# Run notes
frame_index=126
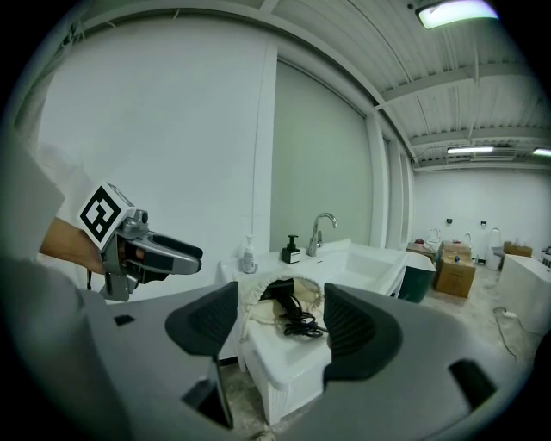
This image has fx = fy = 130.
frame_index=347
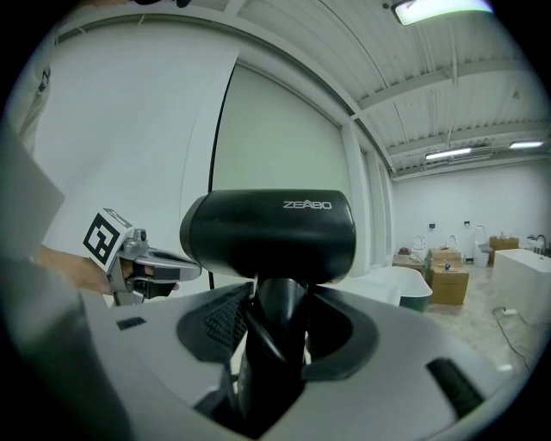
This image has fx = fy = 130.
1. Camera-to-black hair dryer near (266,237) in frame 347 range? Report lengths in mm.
91 mm
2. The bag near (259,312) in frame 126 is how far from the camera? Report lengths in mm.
282 mm
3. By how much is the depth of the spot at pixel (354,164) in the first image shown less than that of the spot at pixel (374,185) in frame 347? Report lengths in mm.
822 mm
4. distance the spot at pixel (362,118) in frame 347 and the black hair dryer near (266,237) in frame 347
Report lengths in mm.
2498 mm
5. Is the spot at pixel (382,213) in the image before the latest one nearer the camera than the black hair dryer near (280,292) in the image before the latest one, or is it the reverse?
the black hair dryer near (280,292) in the image before the latest one
